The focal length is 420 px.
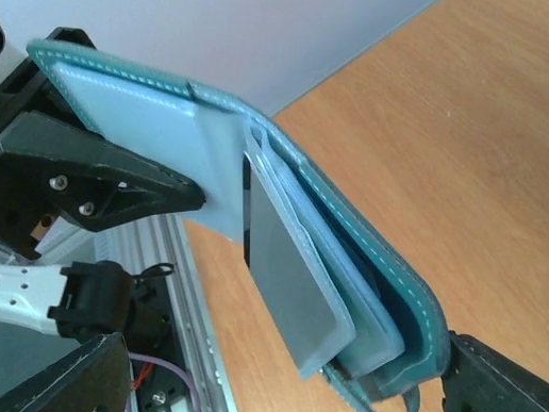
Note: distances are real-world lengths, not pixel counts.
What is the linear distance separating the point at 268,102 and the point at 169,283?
1.165ft

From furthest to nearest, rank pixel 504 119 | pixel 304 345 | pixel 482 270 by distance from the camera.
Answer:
pixel 504 119 > pixel 482 270 > pixel 304 345

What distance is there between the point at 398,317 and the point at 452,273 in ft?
1.180

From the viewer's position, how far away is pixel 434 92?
21.62 inches

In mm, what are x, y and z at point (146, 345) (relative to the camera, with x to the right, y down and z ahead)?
(-157, 171, 512)

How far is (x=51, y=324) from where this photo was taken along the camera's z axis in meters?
0.423

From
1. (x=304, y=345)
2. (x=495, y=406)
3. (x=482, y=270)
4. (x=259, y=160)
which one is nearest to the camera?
(x=495, y=406)

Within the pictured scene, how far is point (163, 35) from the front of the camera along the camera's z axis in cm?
60.2

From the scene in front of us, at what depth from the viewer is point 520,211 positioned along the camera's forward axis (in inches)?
16.39

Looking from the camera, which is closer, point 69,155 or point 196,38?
point 69,155

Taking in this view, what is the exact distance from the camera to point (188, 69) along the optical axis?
2.129 ft

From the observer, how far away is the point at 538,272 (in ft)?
1.247

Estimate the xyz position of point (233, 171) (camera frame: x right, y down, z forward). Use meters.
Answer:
(-0.014, -0.011, 0.141)

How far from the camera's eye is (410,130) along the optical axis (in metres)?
0.536

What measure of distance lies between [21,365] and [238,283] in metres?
0.392

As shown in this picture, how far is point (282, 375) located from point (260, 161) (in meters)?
0.388

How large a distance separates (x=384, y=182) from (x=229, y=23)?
13.17 inches

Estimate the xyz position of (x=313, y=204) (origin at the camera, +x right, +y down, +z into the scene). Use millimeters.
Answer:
(10, 0, 104)

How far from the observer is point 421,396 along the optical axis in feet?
1.228

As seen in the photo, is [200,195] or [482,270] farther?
[482,270]

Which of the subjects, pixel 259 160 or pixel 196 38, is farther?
pixel 196 38

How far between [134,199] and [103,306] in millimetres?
299

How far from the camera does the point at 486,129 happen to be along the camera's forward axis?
48.3 centimetres
